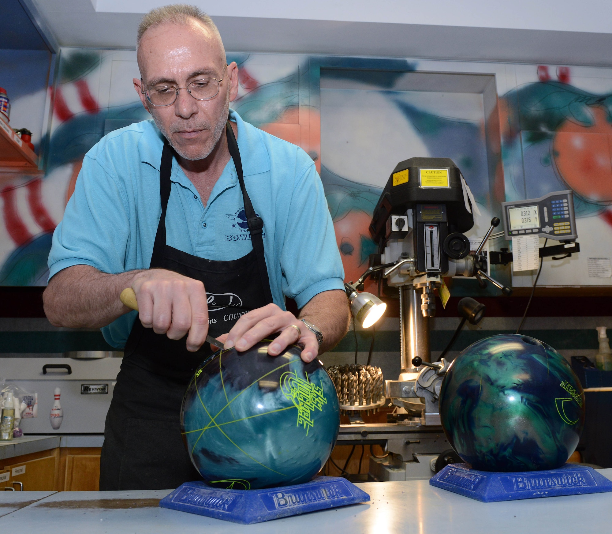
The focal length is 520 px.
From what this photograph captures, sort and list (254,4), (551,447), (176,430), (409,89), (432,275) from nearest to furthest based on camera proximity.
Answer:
(551,447), (176,430), (432,275), (254,4), (409,89)

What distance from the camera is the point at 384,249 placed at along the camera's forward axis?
8.52 feet

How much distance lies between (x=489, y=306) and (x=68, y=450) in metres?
2.38

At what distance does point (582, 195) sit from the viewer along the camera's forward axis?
115 inches

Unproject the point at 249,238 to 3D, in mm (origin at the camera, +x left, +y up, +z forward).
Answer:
(151, 75, 1395)

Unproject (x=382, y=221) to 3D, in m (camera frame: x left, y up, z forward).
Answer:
(-0.37, 0.22, 2.55)

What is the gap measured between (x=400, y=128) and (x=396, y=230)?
3.92 feet

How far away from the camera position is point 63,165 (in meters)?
2.72

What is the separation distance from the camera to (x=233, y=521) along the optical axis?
27.5 inches

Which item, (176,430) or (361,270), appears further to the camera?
(361,270)

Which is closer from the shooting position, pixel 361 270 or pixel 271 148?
pixel 271 148

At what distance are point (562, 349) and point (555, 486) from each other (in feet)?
8.44

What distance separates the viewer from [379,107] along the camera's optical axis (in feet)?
10.9

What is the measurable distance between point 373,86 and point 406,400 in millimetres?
2019

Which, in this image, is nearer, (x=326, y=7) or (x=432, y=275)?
(x=432, y=275)

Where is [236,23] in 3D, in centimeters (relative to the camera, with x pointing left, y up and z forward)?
(36, 127, 273)

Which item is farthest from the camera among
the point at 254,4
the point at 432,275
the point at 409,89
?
the point at 409,89

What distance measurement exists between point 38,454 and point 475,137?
2.96m

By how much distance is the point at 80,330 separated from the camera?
9.37ft

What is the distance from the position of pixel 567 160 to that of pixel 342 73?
4.56 feet

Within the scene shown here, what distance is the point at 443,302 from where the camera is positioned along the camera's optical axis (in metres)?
2.27

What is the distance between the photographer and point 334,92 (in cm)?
331

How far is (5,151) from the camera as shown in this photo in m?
2.54
